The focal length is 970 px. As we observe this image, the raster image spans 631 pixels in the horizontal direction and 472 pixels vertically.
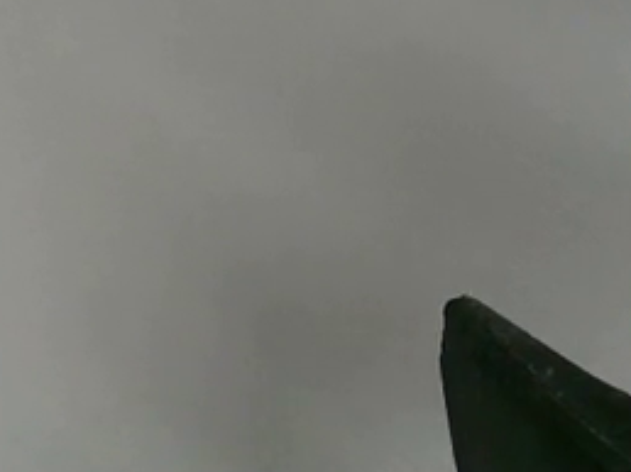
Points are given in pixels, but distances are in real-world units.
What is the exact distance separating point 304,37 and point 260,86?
0.065ft

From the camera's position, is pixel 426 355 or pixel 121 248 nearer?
pixel 426 355

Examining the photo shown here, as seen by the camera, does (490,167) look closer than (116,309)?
Yes

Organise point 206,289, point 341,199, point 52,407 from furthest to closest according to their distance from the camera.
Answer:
point 52,407
point 206,289
point 341,199

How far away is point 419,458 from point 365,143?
0.09 m

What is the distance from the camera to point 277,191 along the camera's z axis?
285 millimetres

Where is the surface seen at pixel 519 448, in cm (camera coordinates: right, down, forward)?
(2.3, 2.4, 11.0)

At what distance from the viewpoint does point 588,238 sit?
0.25 m

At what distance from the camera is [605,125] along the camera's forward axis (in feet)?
0.81

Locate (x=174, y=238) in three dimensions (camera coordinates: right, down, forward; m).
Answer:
(-0.044, 0.001, 0.301)

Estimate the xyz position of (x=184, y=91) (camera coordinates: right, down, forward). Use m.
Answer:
(-0.040, -0.044, 0.292)

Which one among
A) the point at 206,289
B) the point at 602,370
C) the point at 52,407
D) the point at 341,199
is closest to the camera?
the point at 602,370

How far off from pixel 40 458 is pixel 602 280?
20.1 centimetres

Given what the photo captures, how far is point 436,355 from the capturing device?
0.899 feet

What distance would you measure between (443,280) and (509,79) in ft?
0.19

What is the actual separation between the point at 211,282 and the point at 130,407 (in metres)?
0.06

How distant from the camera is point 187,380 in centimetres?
30.8

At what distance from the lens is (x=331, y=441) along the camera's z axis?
0.955ft

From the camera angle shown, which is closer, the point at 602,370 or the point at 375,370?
the point at 602,370

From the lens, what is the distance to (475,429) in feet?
0.43

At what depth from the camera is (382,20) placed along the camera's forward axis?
26.5 centimetres

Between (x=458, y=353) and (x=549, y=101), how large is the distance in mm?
130

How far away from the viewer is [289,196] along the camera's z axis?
0.28 m
